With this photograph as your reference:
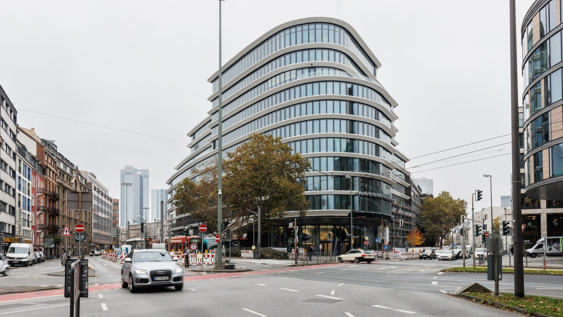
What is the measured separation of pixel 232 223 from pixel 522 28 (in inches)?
1560

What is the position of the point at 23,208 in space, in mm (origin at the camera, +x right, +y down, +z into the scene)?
(-38919, 7496, 76688)

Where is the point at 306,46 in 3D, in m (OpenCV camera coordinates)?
(3.55, -16.08, 73.06)

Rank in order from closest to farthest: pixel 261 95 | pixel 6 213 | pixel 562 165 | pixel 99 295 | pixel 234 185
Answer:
pixel 99 295, pixel 562 165, pixel 234 185, pixel 6 213, pixel 261 95

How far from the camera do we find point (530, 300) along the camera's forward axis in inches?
516

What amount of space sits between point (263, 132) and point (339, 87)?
13.9 m

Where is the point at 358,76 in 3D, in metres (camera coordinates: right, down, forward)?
(10.92, -11.64, 72.62)

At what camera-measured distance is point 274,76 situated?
7725 cm

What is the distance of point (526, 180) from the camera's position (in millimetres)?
43500

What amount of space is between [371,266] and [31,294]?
1096 inches

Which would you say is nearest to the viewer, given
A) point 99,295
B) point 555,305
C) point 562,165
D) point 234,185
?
point 555,305

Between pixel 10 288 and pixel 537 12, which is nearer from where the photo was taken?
pixel 10 288

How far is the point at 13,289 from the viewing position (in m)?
17.9

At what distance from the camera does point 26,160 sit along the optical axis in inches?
3095

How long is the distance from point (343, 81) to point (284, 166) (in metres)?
23.4

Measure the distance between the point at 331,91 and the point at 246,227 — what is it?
22332 millimetres

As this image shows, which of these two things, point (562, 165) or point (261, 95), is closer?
point (562, 165)

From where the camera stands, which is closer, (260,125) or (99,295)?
(99,295)

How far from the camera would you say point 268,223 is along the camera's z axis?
5972cm

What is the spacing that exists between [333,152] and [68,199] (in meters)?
51.3

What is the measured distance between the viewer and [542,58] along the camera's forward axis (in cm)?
4006

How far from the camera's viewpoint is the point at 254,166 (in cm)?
5122

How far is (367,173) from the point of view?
2840 inches
